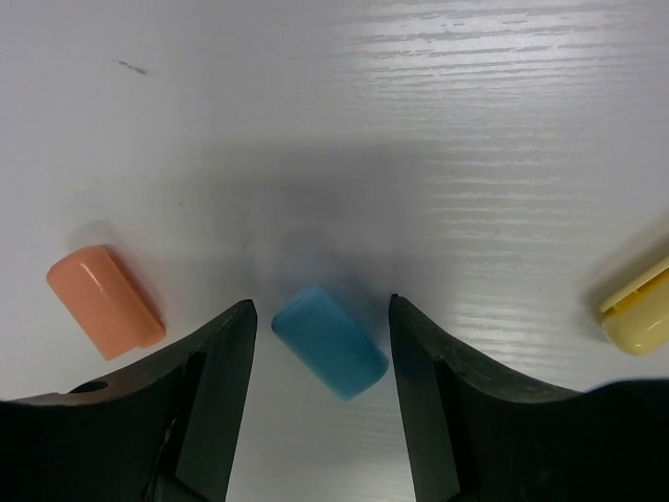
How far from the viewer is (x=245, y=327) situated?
0.418 feet

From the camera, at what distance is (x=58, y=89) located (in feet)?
0.470

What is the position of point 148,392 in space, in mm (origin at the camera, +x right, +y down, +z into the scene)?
(-32, 23, 69)

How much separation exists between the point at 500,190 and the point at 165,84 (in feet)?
0.386

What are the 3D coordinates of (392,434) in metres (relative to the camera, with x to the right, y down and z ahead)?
(0.023, 0.074, 0.168)

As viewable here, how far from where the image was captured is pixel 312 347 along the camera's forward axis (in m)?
0.145

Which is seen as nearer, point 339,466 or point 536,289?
point 536,289

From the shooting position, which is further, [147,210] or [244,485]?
[244,485]

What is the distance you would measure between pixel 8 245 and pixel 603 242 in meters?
0.222

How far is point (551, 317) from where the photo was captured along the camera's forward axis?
146mm

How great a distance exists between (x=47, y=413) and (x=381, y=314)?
120mm

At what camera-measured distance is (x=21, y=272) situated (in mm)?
166

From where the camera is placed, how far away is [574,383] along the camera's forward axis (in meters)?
0.152

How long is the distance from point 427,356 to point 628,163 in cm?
9.7

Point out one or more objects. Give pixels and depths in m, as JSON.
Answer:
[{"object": "small blue cap", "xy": [329, 340], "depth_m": 0.144}, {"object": "orange cap", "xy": [105, 301], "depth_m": 0.146}, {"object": "yellow cap", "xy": [638, 310], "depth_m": 0.125}]

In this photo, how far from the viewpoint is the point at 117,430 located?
5.5 cm

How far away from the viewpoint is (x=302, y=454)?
0.176m

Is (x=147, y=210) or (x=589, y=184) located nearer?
(x=589, y=184)
